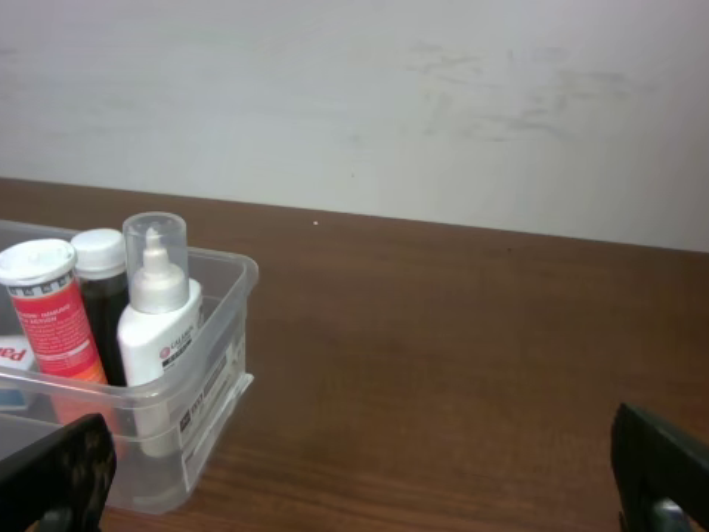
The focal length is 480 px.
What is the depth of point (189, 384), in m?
0.217
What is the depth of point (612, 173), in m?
0.567
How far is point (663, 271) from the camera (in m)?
0.539
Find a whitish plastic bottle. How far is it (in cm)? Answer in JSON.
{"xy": [158, 325], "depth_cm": 24.6}
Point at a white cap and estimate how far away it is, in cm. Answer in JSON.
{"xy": [99, 243], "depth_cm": 27.8}
